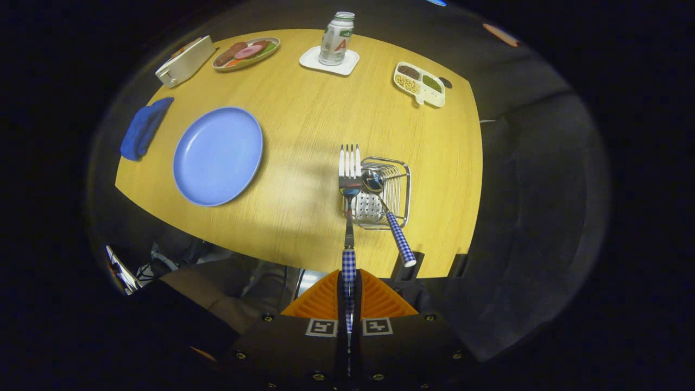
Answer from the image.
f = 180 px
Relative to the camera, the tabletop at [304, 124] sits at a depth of 30 centimeters.
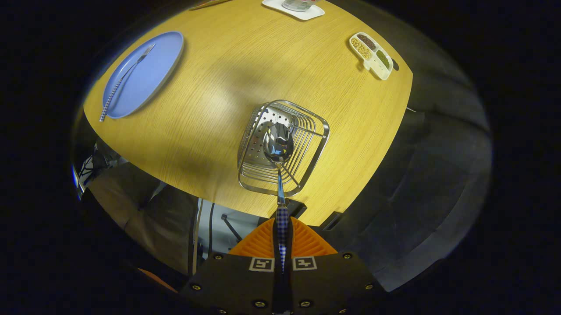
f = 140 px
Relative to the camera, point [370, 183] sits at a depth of 40 centimeters.
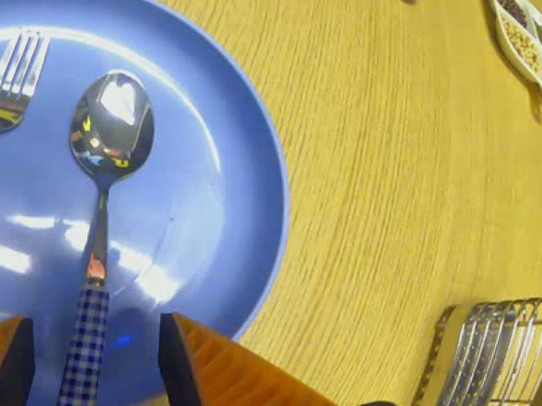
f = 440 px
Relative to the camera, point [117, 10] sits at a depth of 18 centimeters.
